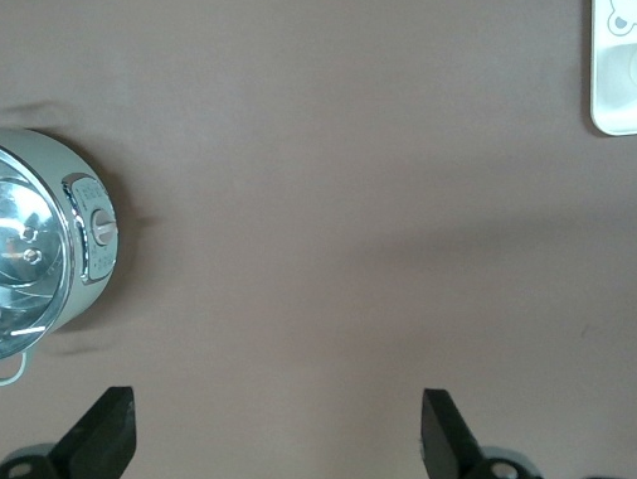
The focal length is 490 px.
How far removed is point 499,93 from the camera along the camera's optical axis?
595 mm

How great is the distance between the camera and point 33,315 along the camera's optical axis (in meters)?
0.53

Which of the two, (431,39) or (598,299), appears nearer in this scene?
(431,39)

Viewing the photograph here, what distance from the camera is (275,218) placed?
2.036ft

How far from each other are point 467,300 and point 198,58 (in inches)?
18.02

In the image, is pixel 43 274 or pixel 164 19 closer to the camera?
pixel 43 274

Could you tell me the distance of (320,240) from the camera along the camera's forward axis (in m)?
0.63

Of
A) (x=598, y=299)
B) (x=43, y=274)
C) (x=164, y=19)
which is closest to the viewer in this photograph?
(x=43, y=274)

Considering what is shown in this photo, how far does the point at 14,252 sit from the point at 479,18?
600mm

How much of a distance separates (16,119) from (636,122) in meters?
0.76

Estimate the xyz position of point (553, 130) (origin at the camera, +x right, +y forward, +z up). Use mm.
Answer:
(291, 606, 135)

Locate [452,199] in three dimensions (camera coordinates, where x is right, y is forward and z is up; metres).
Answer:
(0.169, 0.620, 0.050)

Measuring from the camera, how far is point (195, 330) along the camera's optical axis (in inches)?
25.55

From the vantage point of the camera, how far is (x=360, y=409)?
0.68 m

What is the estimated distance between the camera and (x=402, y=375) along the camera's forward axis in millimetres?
667

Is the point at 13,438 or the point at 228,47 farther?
the point at 13,438

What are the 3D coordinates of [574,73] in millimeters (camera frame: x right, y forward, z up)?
(312, 593, 202)

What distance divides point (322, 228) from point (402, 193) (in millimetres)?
109

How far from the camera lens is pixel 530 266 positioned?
0.64 m

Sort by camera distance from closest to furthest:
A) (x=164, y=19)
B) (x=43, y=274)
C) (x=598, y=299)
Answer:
(x=43, y=274) → (x=164, y=19) → (x=598, y=299)

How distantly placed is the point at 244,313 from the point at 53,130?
13.05 inches

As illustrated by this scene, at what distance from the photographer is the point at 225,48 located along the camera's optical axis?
57.7 cm

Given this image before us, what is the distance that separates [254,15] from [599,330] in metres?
0.60
